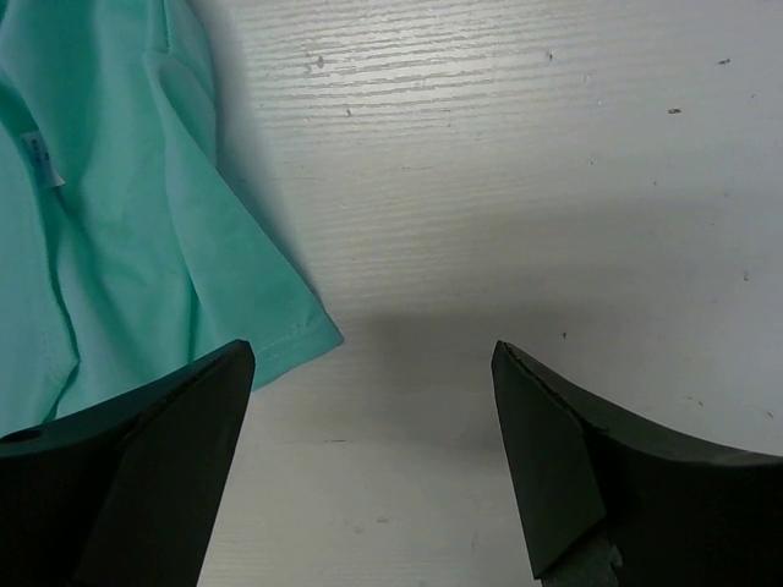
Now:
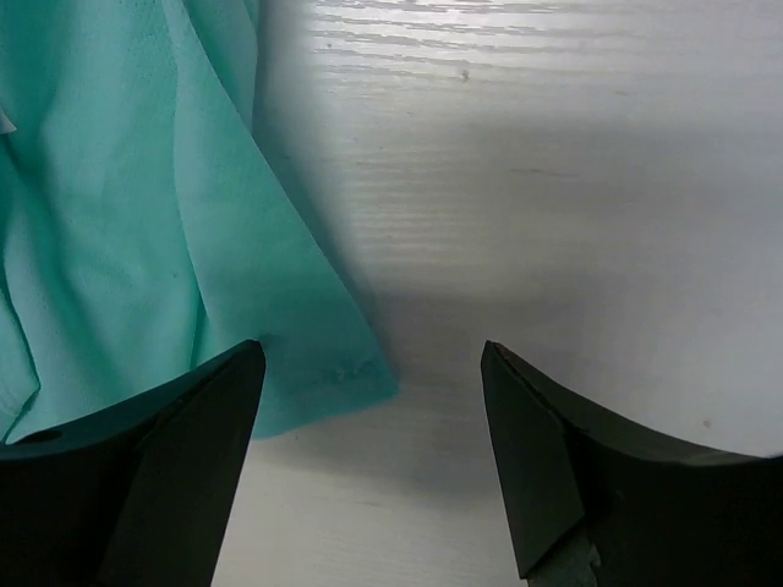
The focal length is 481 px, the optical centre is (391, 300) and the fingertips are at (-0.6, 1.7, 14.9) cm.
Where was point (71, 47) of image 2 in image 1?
[97, 125]
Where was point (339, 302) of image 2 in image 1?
[290, 280]
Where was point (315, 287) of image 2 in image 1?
[273, 273]
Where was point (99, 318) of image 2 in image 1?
[123, 308]
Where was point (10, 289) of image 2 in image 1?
[62, 292]
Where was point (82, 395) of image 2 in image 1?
[114, 366]
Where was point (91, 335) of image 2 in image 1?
[117, 321]
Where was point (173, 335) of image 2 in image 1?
[175, 314]
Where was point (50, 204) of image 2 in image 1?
[87, 232]
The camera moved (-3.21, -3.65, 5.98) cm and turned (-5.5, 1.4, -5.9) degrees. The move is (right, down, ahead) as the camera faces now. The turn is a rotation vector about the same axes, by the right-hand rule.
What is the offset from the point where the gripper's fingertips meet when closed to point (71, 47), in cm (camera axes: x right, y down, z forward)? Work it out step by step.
Match in image 1: (97, 125)
Lens distortion: small
Without the rotation = (97, 125) rotated by (5.5, -1.4, 5.9) degrees = (90, 35)
Shift in x = 90 - 71 = 19 px
Pixels from centre = 90 - 391 = -301 px
Depth = (focal length × move right - pixels from centre × move ahead) / shift = (481 × (-3.21) - (-301) × 5.98) / 19 = (-1544.01 - (-1799.98)) / 19 = 255.97 / 19 = 13.5 cm
Right of the camera ≈ -9.2 cm
Down from the camera ≈ -7.2 cm
From the fingertips = (right, down, depth) - fingertips = (-9.2, -7.2, 13.5) - (-0.6, 1.7, 14.9) = (-8.6, -8.9, -1.4) cm
Between the fingers? no
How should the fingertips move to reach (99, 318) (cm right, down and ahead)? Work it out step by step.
Match in image 1: (123, 308)
Lens distortion: small
Without the rotation = (123, 308) rotated by (5.5, -1.4, 5.9) degrees = (109, 233)
Shift in y = 233 - 318 = -85 px
Pixels from centre = 233 - 300 = -67 px
Depth = (focal length × move down - pixels from centre × move ahead) / shift = (481 × (-3.65) - (-67) × 5.98) / (-85) = (-1755.65 - (-400.66)) / (-85) = -1354.99 / (-85) = 15.9 cm
Right of the camera = (x - centre x) × depth / focal length = (99 - 391) × 15.9 / 481 = -9.7 cm
Down from the camera = (y - centre y) × depth / focal length = (318 - 300) × 15.9 / 481 = 0.6 cm
From the fingertips = (right, down, depth) - fingertips = (-9.7, 0.6, 15.9) - (-0.6, 1.7, 14.9) = (-9.1, -1.1, 1.0) cm
Between the fingers? no
